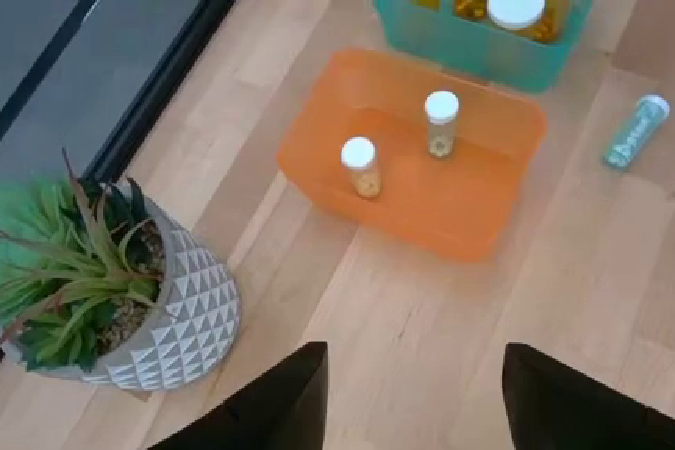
> Which gripper-frame move puts the fingers right at the white cap near [442, 103]? [inches] Roughly is fine. Return JSON. Use signs: + is left and down and forward.
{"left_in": -2, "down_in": -2, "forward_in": 13}
> How far ahead, along the approach direction, is the potted plant near [105, 294] from the gripper fingers? [inches] Roughly is fine. Return JSON.
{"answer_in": 7}
> Suppose you drive the end effector forward by 40 in. Would you still come up short of the teal bin near [522, 63]? Return JSON.
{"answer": false}
> how far is the teal bin near [522, 63] off the gripper line vertically in the hand cam
[inches] Roughly is fine. Return JSON. Positive means down.
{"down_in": -3}
> The teal bin near [522, 63], left of the hand or right of it? Return JSON.
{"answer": "right"}
